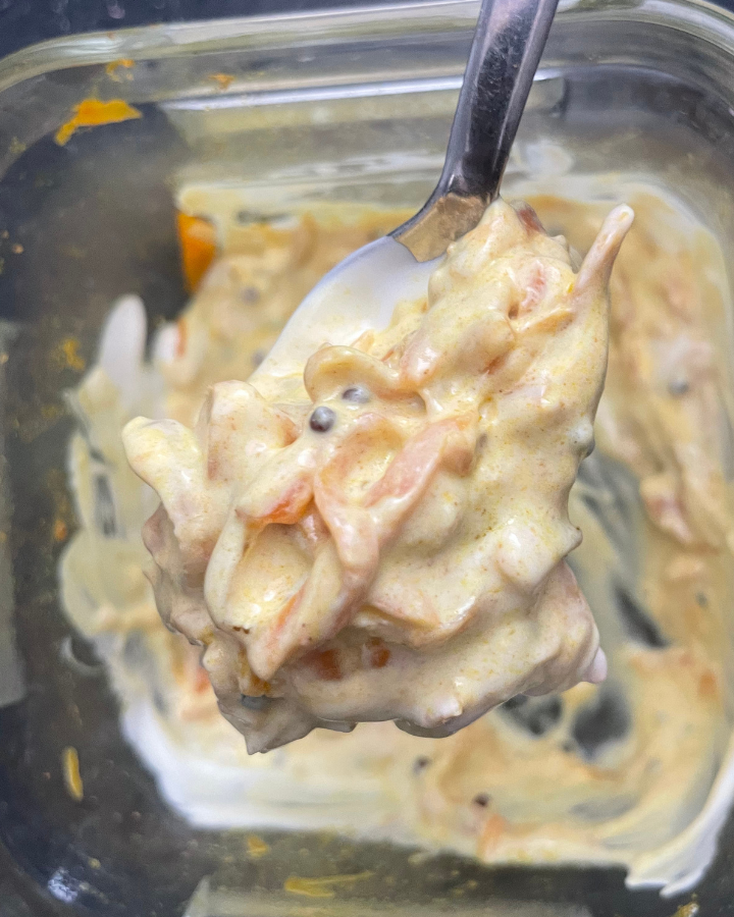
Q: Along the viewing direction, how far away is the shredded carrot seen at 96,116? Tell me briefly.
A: The camera is 6.4 inches from the shredded carrot seen at 96,116.
